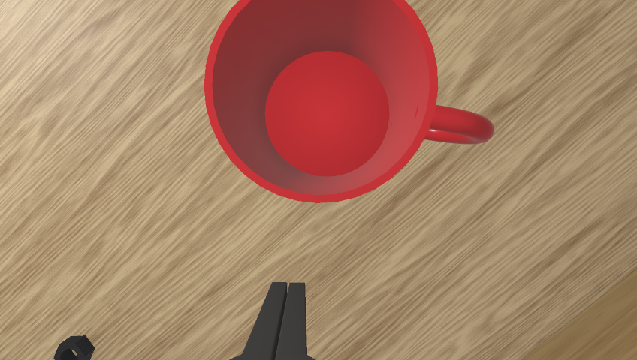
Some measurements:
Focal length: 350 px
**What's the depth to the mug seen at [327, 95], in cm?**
Roughly 21.5 centimeters from the viewpoint.

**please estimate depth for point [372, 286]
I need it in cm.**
Around 22.7 centimeters.

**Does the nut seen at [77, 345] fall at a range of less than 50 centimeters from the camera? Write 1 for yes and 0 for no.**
1

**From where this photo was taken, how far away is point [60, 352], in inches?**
Depth: 9.1 inches.

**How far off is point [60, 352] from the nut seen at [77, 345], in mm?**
It comes to 13 millimeters.

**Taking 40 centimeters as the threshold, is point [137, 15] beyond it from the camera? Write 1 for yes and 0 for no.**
0

